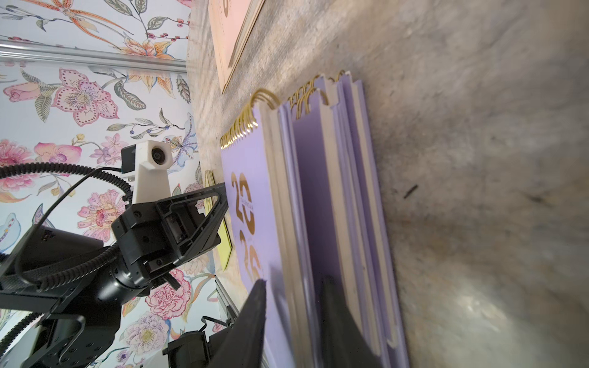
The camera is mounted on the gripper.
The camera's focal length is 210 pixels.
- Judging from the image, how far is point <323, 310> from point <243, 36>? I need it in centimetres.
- 26.8 cm
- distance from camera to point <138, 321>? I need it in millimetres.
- 654 mm
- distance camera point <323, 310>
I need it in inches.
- 3.3 in
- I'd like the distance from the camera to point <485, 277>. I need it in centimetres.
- 8.5 cm
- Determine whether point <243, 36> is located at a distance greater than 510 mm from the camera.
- No
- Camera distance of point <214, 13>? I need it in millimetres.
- 338 mm
